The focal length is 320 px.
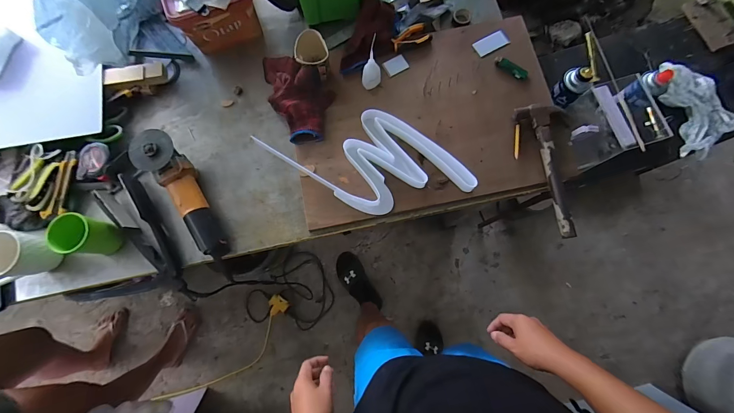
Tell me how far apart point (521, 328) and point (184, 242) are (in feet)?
2.335

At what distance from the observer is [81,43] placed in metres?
0.587

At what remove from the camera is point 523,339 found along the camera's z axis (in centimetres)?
53.8

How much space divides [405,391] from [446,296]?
908mm

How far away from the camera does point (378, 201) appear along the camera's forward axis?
0.686m

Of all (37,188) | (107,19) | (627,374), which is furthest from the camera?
(627,374)

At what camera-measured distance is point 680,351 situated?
1.297 m

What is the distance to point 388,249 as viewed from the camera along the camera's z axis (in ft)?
4.634

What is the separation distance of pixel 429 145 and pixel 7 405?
3.218 feet

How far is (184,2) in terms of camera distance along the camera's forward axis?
0.675 m

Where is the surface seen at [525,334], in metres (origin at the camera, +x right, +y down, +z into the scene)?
(0.266, 0.214, 0.536)

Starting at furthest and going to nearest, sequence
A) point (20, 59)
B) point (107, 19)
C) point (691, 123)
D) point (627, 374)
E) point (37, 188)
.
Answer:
point (627, 374)
point (691, 123)
point (20, 59)
point (37, 188)
point (107, 19)

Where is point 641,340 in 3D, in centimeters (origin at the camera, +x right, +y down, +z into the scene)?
(113.0, 55.2, 131.6)

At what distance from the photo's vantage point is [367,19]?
0.721 metres

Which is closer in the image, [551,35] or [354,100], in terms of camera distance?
[354,100]

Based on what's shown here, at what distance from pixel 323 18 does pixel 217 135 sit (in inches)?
14.93

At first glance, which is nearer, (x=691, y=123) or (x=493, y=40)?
(x=493, y=40)

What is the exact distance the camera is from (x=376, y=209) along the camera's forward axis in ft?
2.239

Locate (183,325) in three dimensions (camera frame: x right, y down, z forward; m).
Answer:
(-0.746, 0.485, 1.305)

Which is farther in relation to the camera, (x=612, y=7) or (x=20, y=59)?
(x=612, y=7)

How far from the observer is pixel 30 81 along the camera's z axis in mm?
807

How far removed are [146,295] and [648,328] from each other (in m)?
2.097

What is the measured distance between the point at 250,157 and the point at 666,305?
171.2 centimetres
